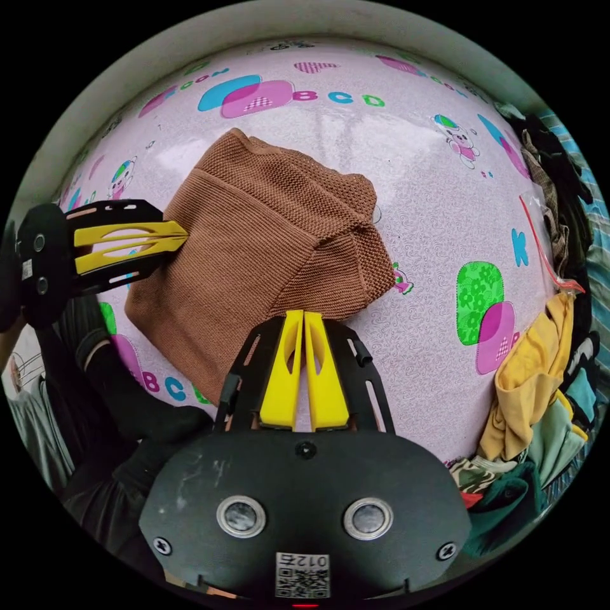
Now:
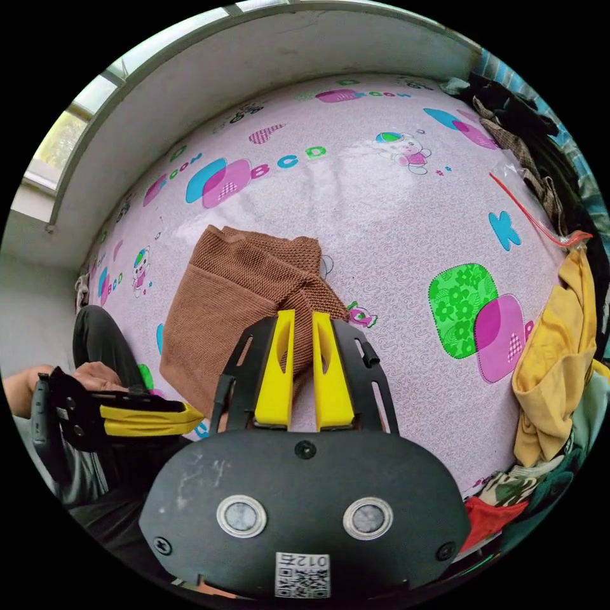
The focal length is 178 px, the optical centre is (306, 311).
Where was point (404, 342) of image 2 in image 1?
[429, 317]
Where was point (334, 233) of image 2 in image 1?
[386, 184]
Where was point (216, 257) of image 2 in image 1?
[236, 167]
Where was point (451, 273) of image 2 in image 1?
[477, 266]
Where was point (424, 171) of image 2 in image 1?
[472, 167]
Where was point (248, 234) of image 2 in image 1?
[285, 151]
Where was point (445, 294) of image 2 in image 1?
[469, 282]
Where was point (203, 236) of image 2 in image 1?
[222, 139]
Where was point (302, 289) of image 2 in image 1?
[352, 233]
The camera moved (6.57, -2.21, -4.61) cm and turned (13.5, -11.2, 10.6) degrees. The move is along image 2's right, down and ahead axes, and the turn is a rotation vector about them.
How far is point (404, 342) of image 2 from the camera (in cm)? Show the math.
Same point in image 1: (429, 317)
Lens distortion: too large to triangulate
Estimated depth: about 19.7 cm
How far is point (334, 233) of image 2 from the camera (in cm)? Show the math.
Same point in image 1: (386, 184)
Lens distortion: too large to triangulate
Estimated depth: about 23.0 cm
